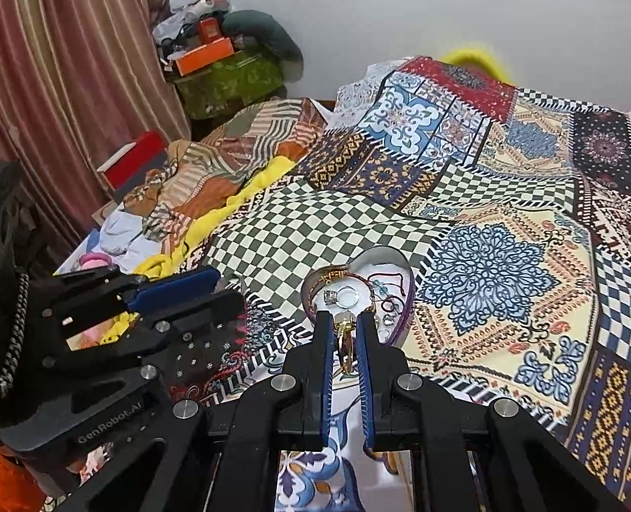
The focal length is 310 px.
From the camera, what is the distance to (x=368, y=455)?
16.8 centimetres

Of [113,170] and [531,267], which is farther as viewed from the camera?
[113,170]

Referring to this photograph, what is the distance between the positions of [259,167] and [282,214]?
0.559m

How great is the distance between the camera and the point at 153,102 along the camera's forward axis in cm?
143.8

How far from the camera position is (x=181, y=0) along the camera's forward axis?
4.402 feet

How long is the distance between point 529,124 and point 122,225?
1010 mm

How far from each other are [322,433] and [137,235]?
0.791 m

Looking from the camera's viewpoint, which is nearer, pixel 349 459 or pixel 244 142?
pixel 349 459

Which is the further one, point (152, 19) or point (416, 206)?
point (152, 19)

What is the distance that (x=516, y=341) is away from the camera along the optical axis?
0.642ft

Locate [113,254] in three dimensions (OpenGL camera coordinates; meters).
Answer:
(-0.523, 0.000, -0.687)

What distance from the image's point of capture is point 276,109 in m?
1.002

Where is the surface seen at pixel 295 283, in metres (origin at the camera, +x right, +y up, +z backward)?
(-0.021, -0.029, -0.323)

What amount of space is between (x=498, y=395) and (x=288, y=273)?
233 mm

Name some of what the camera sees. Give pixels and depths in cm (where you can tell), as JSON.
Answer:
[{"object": "dish", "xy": [393, 259], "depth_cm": 27.9}, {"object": "gold ring", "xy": [347, 350]}]

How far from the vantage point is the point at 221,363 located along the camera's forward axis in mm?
268

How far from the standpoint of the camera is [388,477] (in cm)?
15.3

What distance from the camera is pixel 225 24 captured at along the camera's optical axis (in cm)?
114.2
